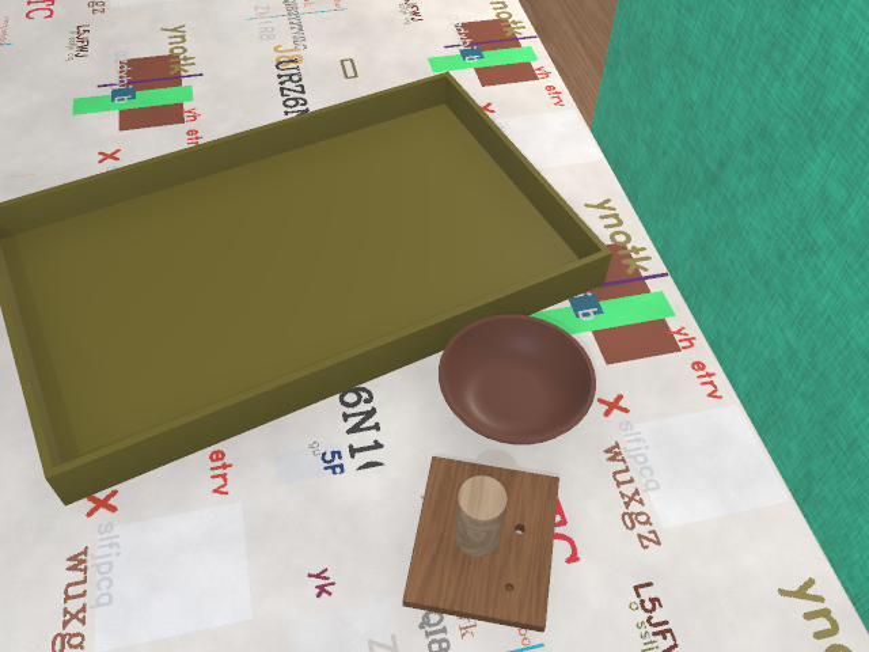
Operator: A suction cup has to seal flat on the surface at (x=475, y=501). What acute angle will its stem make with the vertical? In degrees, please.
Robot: 0
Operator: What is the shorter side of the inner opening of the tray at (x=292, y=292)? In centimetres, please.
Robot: 23
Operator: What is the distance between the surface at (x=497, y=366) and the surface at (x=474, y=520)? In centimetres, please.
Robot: 14
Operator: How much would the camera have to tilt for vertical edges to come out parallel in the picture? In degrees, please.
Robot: 51
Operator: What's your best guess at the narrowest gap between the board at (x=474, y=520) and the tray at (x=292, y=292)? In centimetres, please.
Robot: 7
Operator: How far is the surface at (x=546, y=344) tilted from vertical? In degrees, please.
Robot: 39
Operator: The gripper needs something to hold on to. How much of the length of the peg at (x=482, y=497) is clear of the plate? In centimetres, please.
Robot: 4
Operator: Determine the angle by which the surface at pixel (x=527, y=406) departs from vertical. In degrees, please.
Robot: 90
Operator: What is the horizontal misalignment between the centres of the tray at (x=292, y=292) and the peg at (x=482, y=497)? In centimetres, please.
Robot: 24
